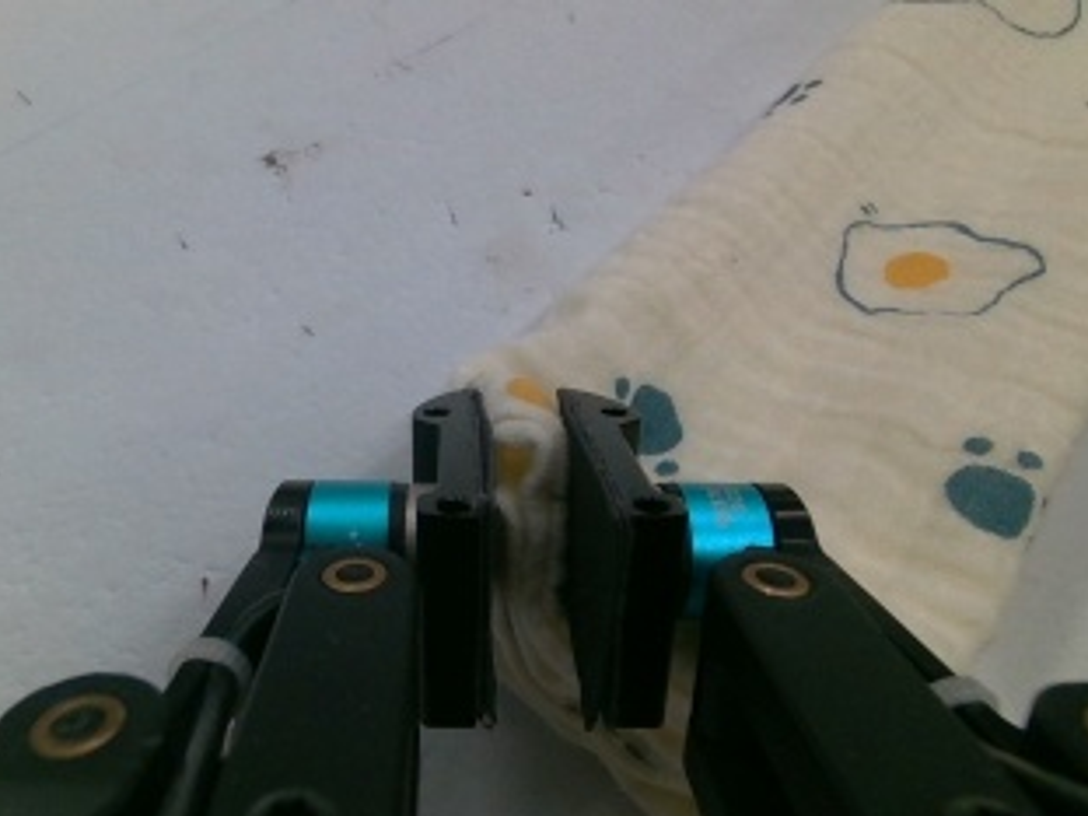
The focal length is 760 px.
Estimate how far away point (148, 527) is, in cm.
11.6
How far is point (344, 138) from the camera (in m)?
0.162
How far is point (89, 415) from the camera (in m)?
0.125
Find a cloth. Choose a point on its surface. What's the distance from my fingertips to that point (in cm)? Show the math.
Where the fingertips would meet: at (509, 470), depth ≈ 11.4 cm
Cloth: at (837, 351), depth ≈ 11.8 cm
Ahead = object depth − fingertip depth = 11.8 − 11.4 = 0.4 cm
Right of the fingertips ≈ 5.2 cm
Down from the fingertips ≈ -1.8 cm
Total distance = √(ahead² + right² + down²) = √(0.4² + 5.2² + (-1.8)²) = 5.5 cm
